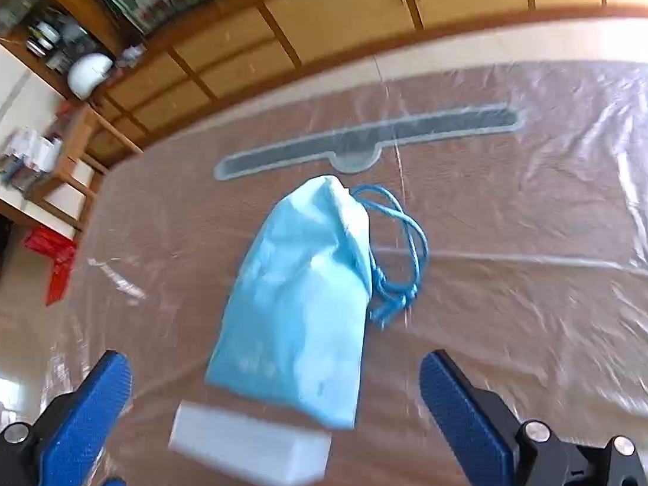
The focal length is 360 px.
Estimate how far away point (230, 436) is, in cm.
17.8
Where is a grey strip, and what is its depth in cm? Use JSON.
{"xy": [367, 141], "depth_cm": 27.6}
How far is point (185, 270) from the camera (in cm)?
31.1
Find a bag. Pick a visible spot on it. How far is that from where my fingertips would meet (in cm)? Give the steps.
Where the fingertips would meet: at (281, 357), depth ≈ 12.9 cm
Bag: at (302, 304), depth ≈ 18.9 cm
Ahead = object depth − fingertip depth = 18.9 − 12.9 = 6.0 cm
Right of the fingertips ≈ 1.1 cm
Down from the fingertips ≈ -1.2 cm
Total distance = √(ahead² + right² + down²) = √(6.0² + 1.1² + (-1.2)²) = 6.2 cm
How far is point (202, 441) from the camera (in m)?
0.18
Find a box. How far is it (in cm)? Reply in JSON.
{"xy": [251, 446], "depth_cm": 17.1}
